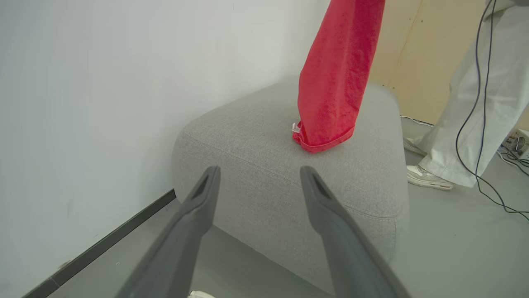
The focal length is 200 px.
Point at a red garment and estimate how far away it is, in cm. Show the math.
Location: (335, 82)
Opposite edges: (304, 65), (367, 81)
Size in pixels = √((367 - 304)² + (81 - 65)²) = 65 px
Actual size ≈ 10.9 cm
Depth = focal length · actual size / size in pixels = 200 · 10.9 / 65 = 33.5 cm
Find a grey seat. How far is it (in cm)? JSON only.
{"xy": [256, 136], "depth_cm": 44.4}
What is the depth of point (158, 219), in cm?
62.8
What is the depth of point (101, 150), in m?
0.436
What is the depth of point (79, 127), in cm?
38.1
